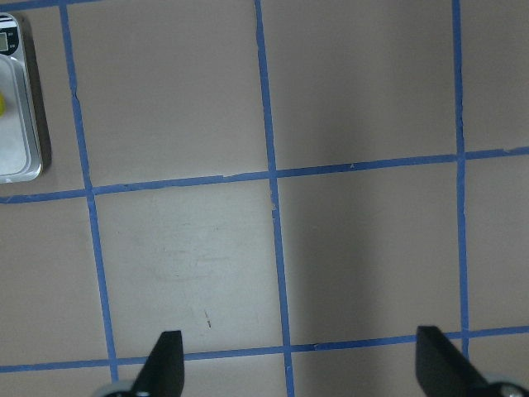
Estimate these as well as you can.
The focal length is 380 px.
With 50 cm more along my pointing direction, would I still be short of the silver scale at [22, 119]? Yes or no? No
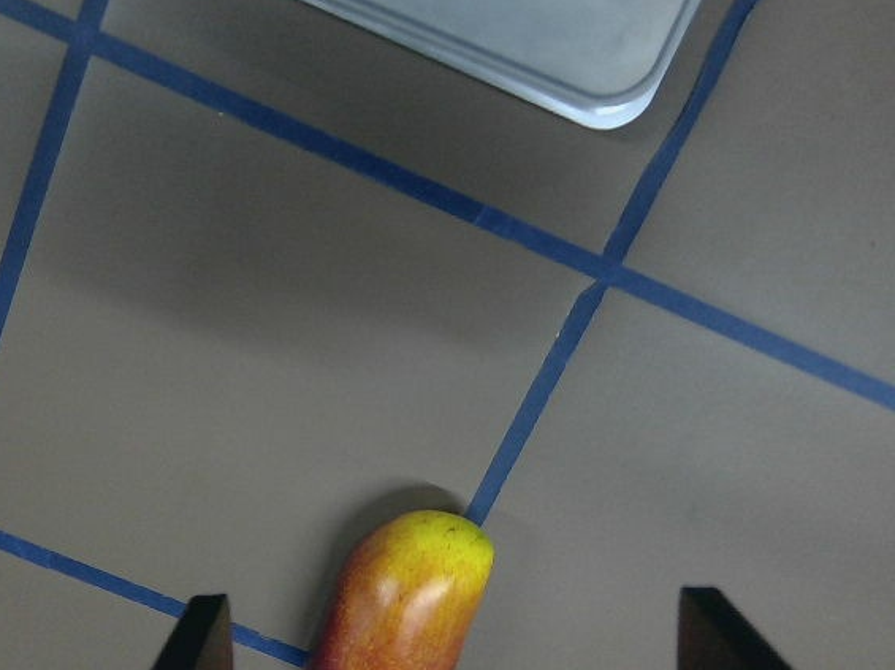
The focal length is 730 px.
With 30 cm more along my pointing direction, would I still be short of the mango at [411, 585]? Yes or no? No
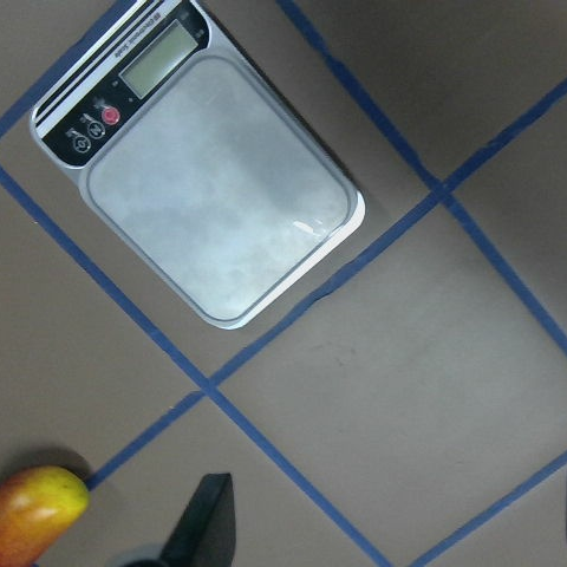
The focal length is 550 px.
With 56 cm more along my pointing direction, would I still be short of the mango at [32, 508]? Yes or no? No
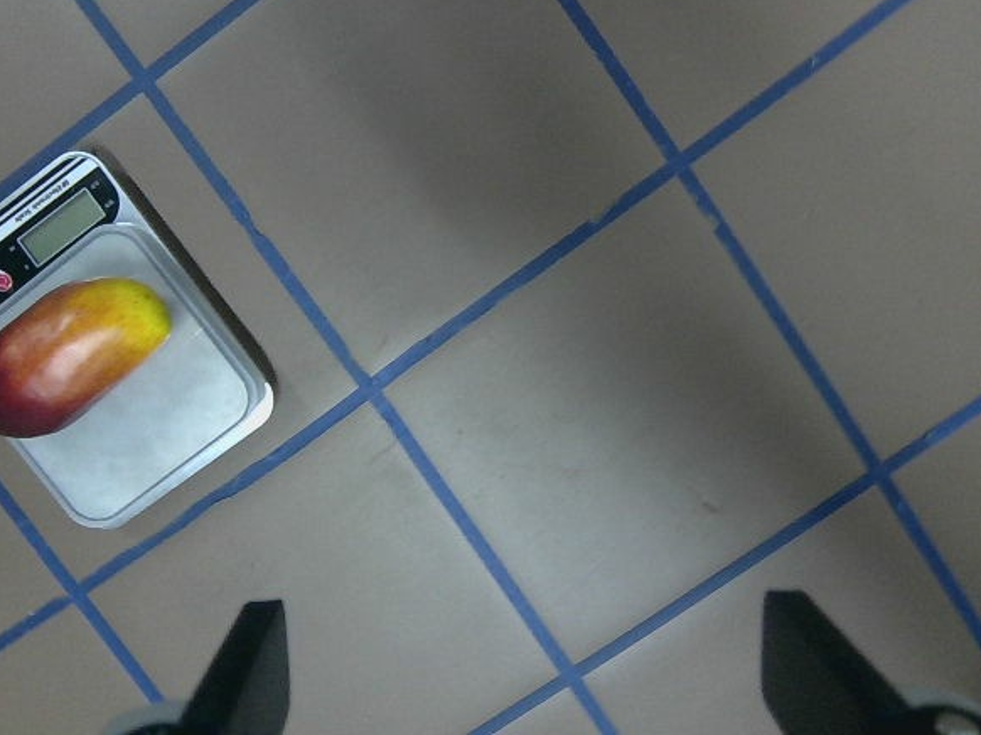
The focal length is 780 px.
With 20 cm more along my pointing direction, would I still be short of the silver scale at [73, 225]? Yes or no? Yes
